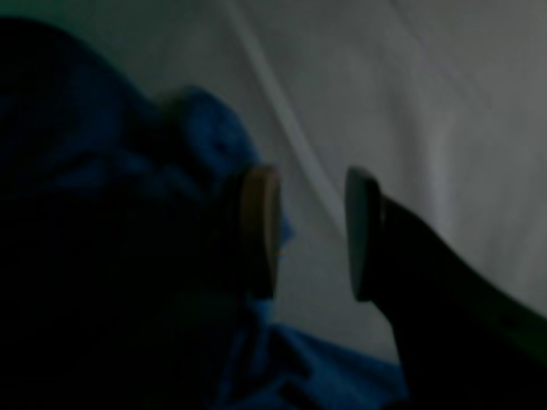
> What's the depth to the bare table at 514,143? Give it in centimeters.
20.2 centimeters
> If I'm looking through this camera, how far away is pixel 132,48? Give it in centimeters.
18.4 centimeters
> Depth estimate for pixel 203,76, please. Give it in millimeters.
188 millimeters
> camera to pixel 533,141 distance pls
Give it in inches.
8.0 inches
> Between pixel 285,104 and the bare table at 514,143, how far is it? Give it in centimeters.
16.4 centimeters
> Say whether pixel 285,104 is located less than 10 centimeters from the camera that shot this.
nope
